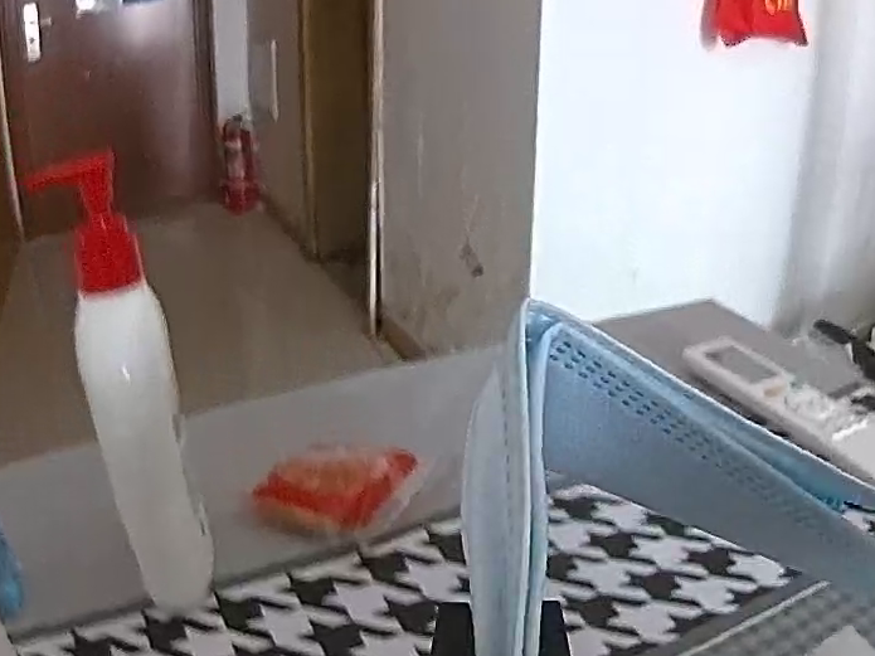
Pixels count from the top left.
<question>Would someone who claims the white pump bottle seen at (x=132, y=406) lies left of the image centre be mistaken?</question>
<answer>no</answer>
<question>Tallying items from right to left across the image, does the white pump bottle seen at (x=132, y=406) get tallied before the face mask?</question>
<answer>no</answer>
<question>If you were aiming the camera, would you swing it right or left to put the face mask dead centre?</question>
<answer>right</answer>
